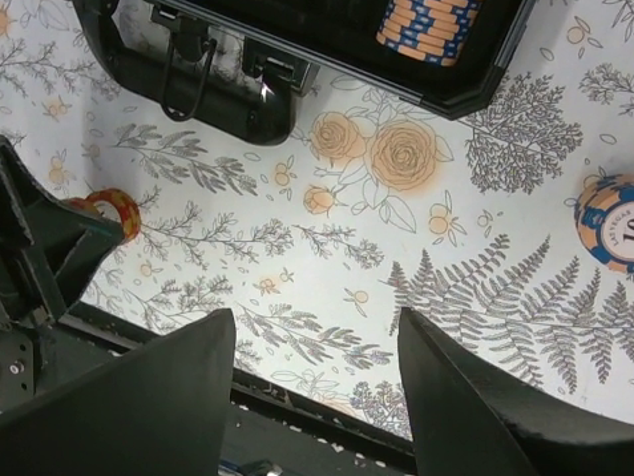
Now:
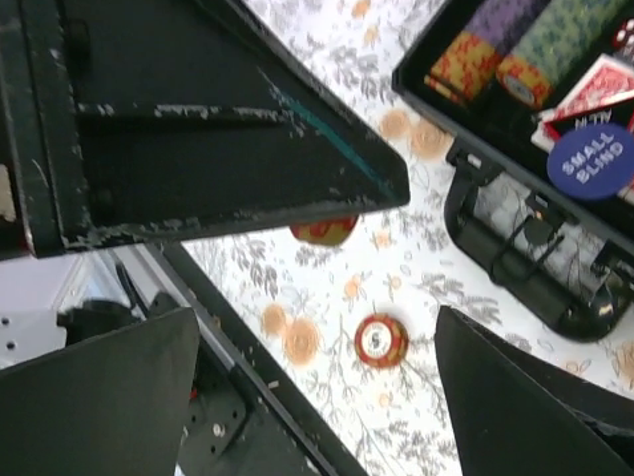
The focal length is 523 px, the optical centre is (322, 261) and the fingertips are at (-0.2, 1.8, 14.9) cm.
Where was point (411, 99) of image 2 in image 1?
out of view
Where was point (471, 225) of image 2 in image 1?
[126, 60]
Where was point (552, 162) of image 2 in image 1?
out of view
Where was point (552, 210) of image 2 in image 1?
[185, 19]
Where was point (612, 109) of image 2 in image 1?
out of view
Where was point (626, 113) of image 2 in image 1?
out of view
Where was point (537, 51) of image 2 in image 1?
out of view
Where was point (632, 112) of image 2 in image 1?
out of view
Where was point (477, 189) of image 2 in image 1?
[110, 16]
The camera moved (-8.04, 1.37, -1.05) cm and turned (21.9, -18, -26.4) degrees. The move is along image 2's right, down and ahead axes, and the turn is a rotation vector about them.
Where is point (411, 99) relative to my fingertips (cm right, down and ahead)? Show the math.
Match in image 1: out of view, so can't triangulate
Depth ≈ 37.4 cm
Right of the camera = (x - centre x) * depth / focal length = (411 - 322) * 37.4 / 523 = 6.4 cm
Down from the camera = (y - centre y) * depth / focal length = (99 - 261) * 37.4 / 523 = -11.6 cm
Offset = (right, down, depth) - fingertips = (6.4, -11.6, 37.4) - (-0.2, 1.8, 14.9) = (6.6, -13.4, 22.5) cm
If I closed now, would that point be between the fingertips? no
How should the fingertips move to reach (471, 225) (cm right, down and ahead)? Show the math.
Match in image 1: (126, 60)
Lens distortion: small
With the camera's turn undone = (126, 60) rotated by (-21.9, 18, 26.4) degrees = (356, 246)
Disparity in x = 356 - 471 = -115 px
Pixels from centre = 356 - 322 = 34 px
Depth = (focal length * move right - pixels from centre * move ahead) / disparity = (523 * (-8.04) - 34 * (-1.05)) / (-115) = (-4204.92 - (-35.7)) / (-115) = -4169.22 / (-115) = 36.3 cm
Right of the camera = (x - centre x) * depth / focal length = (471 - 322) * 36.3 / 523 = 10.3 cm
Down from the camera = (y - centre y) * depth / focal length = (225 - 261) * 36.3 / 523 = -2.5 cm
Offset = (right, down, depth) - fingertips = (10.3, -2.5, 36.3) - (-0.2, 1.8, 14.9) = (10.5, -4.3, 21.4) cm
If I closed now, would that point be between the fingertips? no
